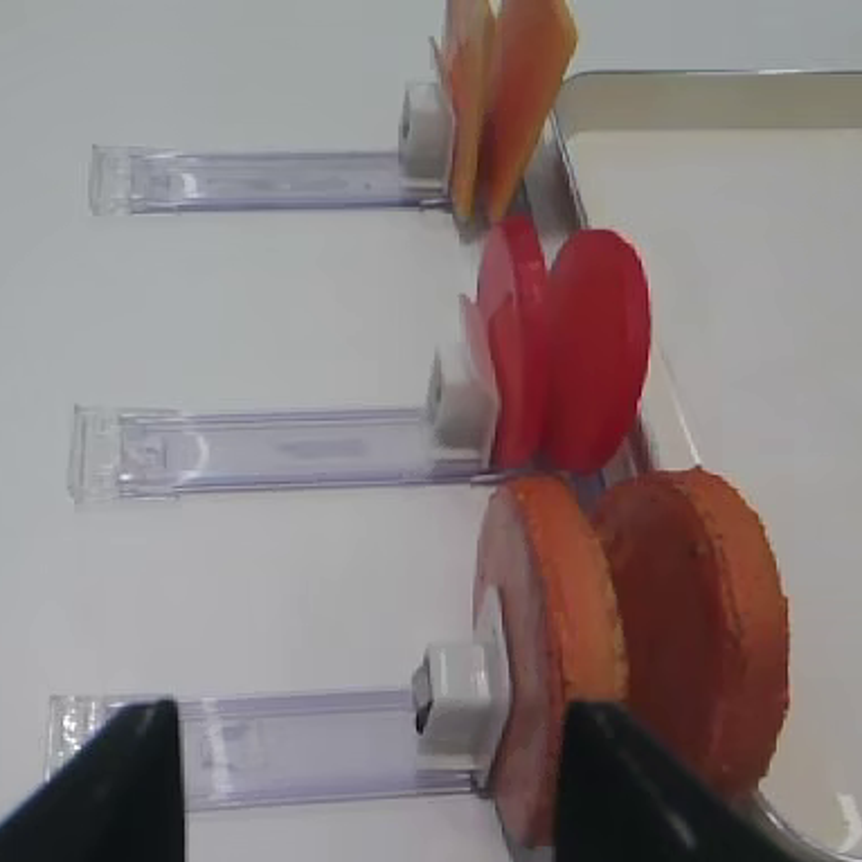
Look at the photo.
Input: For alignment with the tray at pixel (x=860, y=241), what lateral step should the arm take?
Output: For the tray at pixel (x=860, y=241): 22 cm to the right.
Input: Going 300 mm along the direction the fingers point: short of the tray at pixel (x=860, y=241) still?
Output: yes
